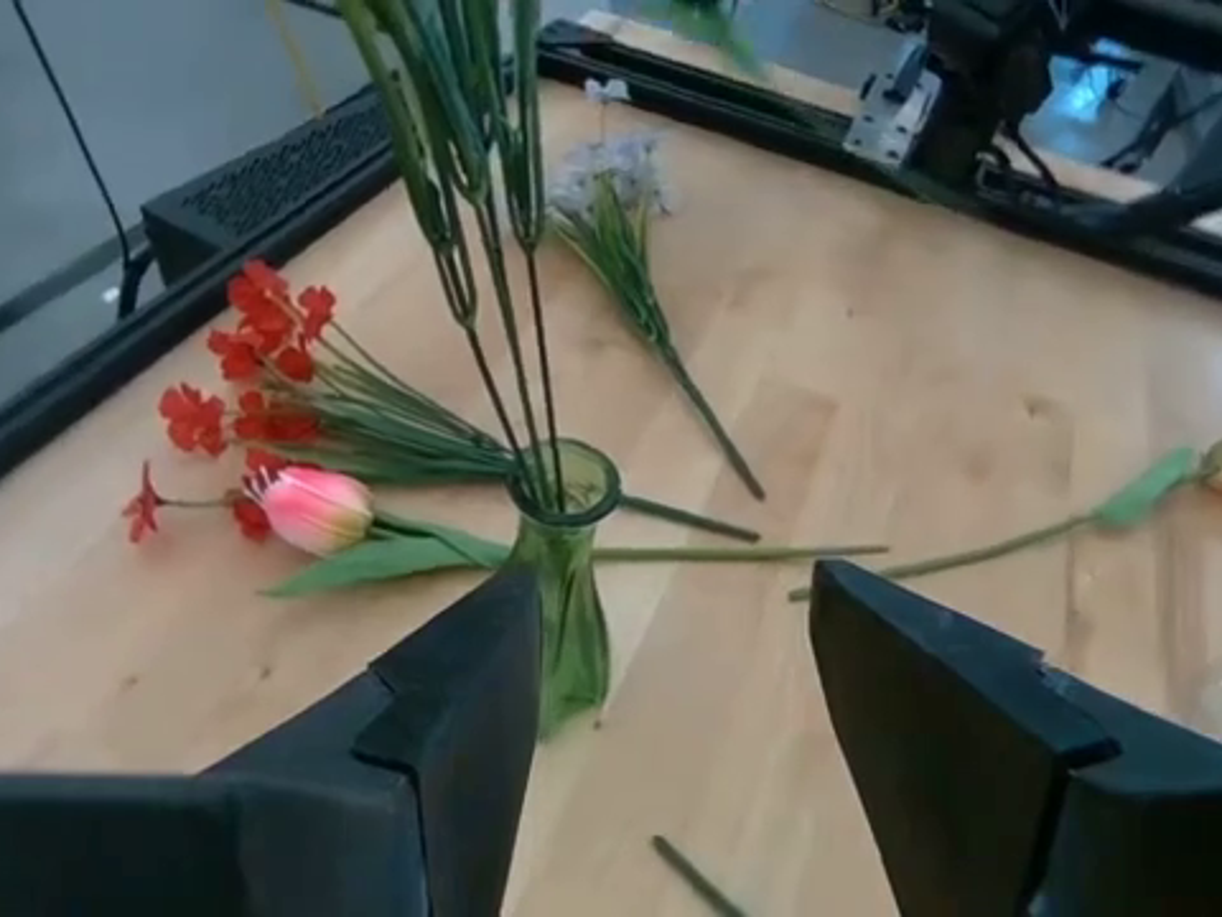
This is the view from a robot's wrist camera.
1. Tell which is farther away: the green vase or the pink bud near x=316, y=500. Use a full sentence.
Looking at the green vase and the pink bud near x=316, y=500, the one further back is the pink bud.
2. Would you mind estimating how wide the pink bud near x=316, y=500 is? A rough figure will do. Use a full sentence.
The physical width of the pink bud near x=316, y=500 comes out to 4 centimetres.
